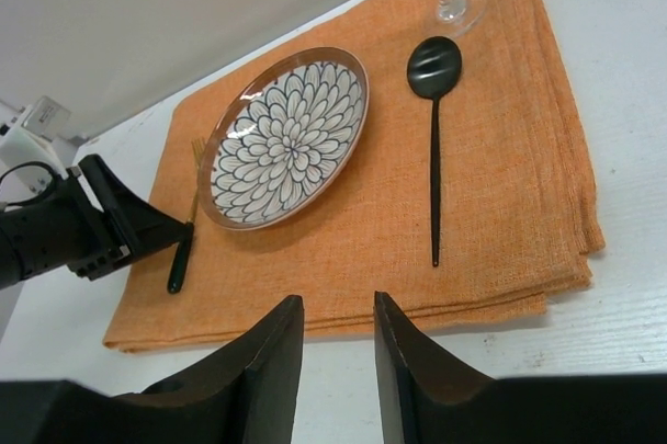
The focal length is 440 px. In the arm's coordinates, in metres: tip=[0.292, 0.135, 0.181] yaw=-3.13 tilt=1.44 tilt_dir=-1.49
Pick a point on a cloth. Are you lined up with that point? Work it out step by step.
Cloth: pixel (520, 230)
Where the gripper would land, going straight down: (478, 392)
Offset right in the image ≈ 0.048 m
Offset up in the image ≈ 0.088 m
Image right, in the arm's axes = (cos(yaw), sin(yaw)) = (cos(-3.13), sin(-3.13)) = (-1.000, -0.012)
Image up, in the arm's axes = (-sin(yaw), cos(yaw)) = (0.012, -1.000)
Move = offset right × image right + offset up × image up = 0.048 × (-1.000, -0.012) + 0.088 × (0.012, -1.000) = (-0.047, -0.089) m
Goal = tip + move = (0.292, 0.135) + (-0.047, -0.089) = (0.245, 0.046) m
Distance to move = √((-0.047)² + (-0.089)²) = 0.101 m
Lined up (within 0.02 m)? 0.101 ≥ 0.02, so no
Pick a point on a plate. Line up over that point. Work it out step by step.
Plate: pixel (286, 135)
Where the gripper would land, going straight down: (478, 392)
Offset right in the image ≈ -0.149 m
Offset up in the image ≈ 0.274 m
Image right, in the arm's axes = (cos(yaw), sin(yaw)) = (cos(-3.13), sin(-3.13)) = (-1.000, -0.012)
Image up, in the arm's axes = (-sin(yaw), cos(yaw)) = (0.012, -1.000)
Move = offset right × image right + offset up × image up = -0.149 × (-1.000, -0.012) + 0.274 × (0.012, -1.000) = (0.152, -0.272) m
Goal = tip + move = (0.292, 0.135) + (0.152, -0.272) = (0.444, -0.137) m
Distance to move = √(0.152² + (-0.272)²) = 0.312 m
Lined up already (within 0.02 m)? 0.312 ≥ 0.02, so no
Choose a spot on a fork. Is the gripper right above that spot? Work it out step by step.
Fork: pixel (177, 276)
Where the gripper would land, going straight down: (478, 392)
Offset right in the image ≈ -0.283 m
Offset up in the image ≈ 0.147 m
Image right, in the arm's axes = (cos(yaw), sin(yaw)) = (cos(-3.13), sin(-3.13)) = (-1.000, -0.012)
Image up, in the arm's axes = (-sin(yaw), cos(yaw)) = (0.012, -1.000)
Move = offset right × image right + offset up × image up = -0.283 × (-1.000, -0.012) + 0.147 × (0.012, -1.000) = (0.285, -0.144) m
Goal = tip + move = (0.292, 0.135) + (0.285, -0.144) = (0.577, -0.009) m
Distance to move = √(0.285² + (-0.144)²) = 0.319 m
Lined up (within 0.02 m)? 0.319 ≥ 0.02, so no
